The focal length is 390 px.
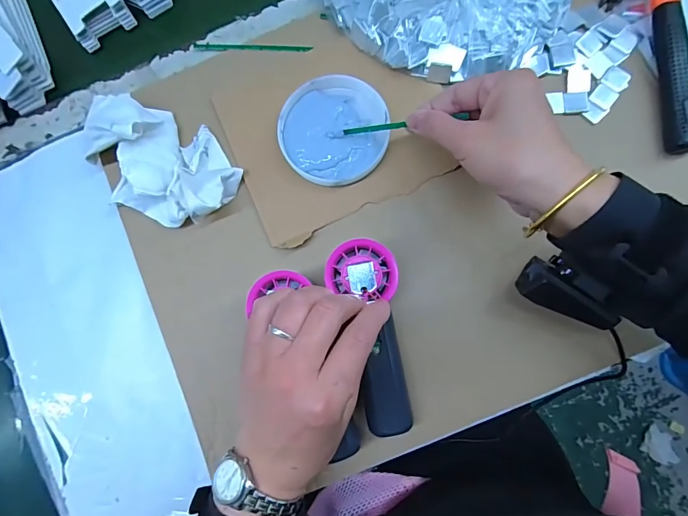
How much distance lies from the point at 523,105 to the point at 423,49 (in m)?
0.144

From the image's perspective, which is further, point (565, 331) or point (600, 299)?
point (565, 331)

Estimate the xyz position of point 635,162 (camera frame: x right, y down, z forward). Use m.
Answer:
(0.263, -0.087, 0.356)

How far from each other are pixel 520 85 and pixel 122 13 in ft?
1.320

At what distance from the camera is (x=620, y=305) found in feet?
0.880

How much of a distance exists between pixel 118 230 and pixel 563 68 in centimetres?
44.4

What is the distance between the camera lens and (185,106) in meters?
0.390

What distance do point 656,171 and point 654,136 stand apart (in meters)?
0.032

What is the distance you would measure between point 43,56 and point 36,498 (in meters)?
0.440

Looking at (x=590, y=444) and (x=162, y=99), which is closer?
(x=162, y=99)

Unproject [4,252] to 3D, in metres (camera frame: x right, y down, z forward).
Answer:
(-0.335, -0.005, 0.388)

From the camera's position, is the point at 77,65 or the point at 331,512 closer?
the point at 331,512

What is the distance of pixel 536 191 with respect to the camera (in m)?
0.247

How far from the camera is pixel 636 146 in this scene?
14.00 inches

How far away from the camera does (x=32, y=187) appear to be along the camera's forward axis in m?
0.390

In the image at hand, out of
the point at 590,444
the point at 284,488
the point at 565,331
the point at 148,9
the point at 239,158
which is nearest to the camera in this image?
the point at 284,488

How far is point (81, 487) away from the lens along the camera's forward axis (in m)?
0.356

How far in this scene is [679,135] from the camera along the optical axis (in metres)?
0.337

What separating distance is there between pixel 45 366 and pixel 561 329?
47.6 cm

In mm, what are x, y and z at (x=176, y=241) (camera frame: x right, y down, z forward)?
(-157, -15, 370)

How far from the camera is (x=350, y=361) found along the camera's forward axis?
24.2 centimetres

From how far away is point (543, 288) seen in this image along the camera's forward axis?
0.289m

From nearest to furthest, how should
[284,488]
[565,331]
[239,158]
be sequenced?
[284,488], [565,331], [239,158]
